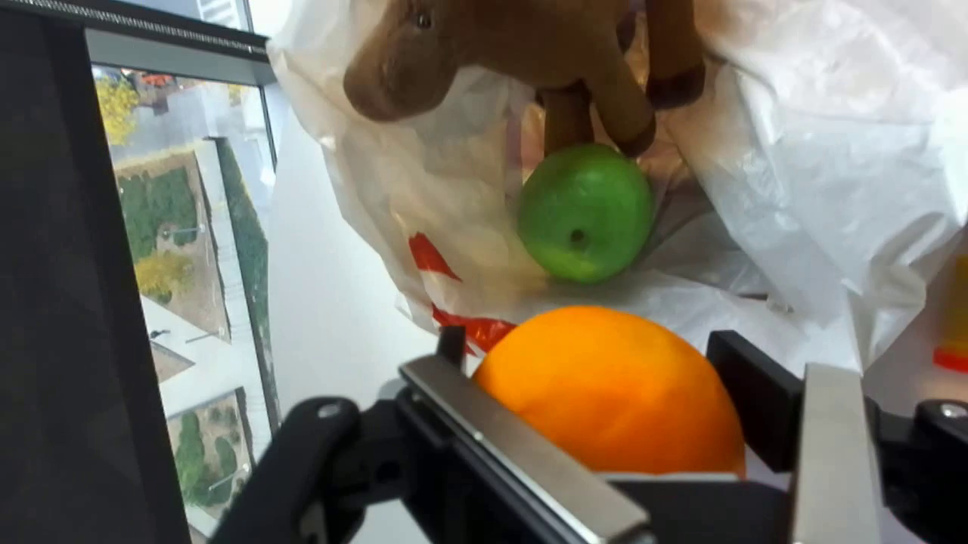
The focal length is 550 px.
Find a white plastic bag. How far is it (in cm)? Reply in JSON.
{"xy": [817, 174], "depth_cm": 24.9}
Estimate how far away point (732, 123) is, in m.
0.29
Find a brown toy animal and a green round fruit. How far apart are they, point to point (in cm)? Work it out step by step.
Brown toy animal: at (513, 45), depth ≈ 24.8 cm
Green round fruit: at (587, 215), depth ≈ 29.6 cm
Difference in the image plane ≈ 8.2 cm
Depth difference = 29.6 - 24.8 = 4.8 cm
Total distance = sqrt(difference in the image plane^2 + depth difference^2) = sqrt(8.2^2 + 4.8^2) = 9.5 cm
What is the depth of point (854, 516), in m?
0.07
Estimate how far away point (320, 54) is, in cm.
27.4
